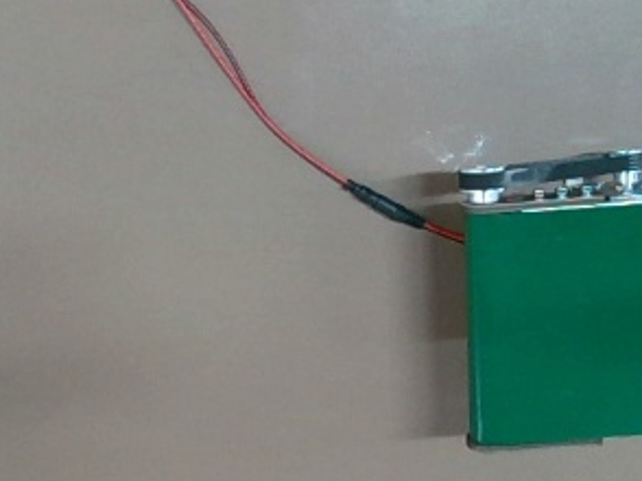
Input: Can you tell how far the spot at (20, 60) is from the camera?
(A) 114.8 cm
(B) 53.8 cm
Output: B
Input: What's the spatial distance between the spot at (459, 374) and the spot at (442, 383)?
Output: 1.4 cm
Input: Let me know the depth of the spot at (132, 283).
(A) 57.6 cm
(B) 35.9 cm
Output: A
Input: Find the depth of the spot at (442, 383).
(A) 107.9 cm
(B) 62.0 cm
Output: B
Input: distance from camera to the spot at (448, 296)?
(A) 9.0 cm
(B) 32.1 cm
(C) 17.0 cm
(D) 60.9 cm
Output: D
